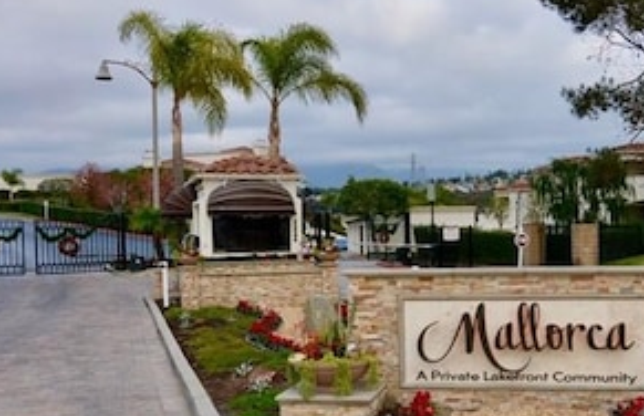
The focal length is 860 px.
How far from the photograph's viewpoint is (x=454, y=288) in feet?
25.2

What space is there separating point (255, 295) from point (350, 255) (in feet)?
109

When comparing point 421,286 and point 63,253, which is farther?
point 63,253

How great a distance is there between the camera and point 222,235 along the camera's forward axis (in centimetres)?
1900

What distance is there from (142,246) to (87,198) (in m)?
30.3

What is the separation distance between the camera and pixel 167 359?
1257 centimetres

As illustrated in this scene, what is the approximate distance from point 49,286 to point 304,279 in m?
9.30

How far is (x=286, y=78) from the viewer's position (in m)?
28.3

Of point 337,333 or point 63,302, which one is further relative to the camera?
point 63,302

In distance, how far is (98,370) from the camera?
11.8 m

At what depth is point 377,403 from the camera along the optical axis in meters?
7.38

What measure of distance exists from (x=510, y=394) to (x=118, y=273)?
885 inches

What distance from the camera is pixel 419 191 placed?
71.6 m

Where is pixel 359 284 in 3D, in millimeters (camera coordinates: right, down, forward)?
(357, 715, 7950)

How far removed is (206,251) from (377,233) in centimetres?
3849

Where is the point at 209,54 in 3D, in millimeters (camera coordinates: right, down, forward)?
(-3689, -5087, 29531)

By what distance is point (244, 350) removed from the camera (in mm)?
11707

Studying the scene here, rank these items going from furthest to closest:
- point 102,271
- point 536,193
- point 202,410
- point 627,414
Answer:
point 536,193, point 102,271, point 202,410, point 627,414

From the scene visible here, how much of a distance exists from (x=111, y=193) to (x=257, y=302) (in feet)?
159

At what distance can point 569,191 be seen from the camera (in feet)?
138

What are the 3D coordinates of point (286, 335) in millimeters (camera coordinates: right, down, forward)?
(-548, 2037, 13673)

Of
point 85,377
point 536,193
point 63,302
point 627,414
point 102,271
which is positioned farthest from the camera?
point 536,193

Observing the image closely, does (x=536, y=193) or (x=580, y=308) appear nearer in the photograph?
(x=580, y=308)
